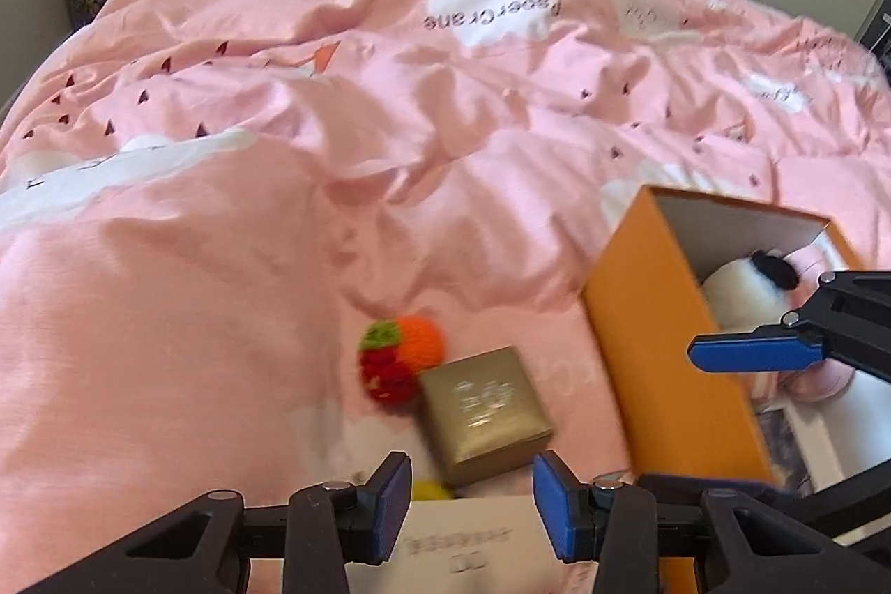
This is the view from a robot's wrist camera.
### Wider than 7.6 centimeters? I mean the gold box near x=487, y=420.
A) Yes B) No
B) No

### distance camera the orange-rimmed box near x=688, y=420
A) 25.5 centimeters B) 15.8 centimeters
A) 25.5 centimeters

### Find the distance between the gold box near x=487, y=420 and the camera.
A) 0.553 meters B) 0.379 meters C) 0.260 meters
C) 0.260 meters

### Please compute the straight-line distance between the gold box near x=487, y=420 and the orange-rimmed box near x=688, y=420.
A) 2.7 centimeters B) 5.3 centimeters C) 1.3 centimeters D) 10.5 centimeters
D) 10.5 centimeters

